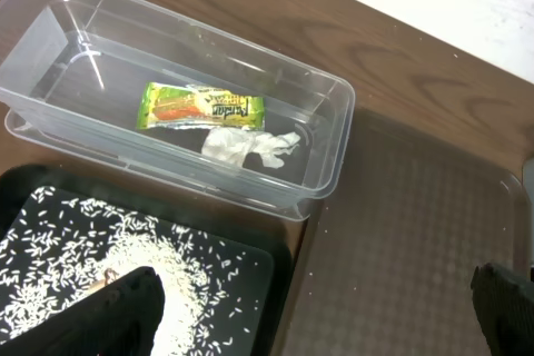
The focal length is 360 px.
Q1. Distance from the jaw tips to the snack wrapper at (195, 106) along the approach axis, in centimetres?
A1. approx. 32.1 centimetres

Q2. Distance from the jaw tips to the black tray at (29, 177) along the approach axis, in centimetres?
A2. approx. 23.0 centimetres

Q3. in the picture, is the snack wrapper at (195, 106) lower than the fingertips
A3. no

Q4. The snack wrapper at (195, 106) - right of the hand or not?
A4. no

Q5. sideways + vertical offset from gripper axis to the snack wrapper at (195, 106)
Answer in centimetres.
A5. left: 13.6 centimetres; down: 5.7 centimetres

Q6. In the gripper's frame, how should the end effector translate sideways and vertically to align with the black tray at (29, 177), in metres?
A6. left: 0.276 metres; down: 0.099 metres

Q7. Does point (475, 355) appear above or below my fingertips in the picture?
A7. below

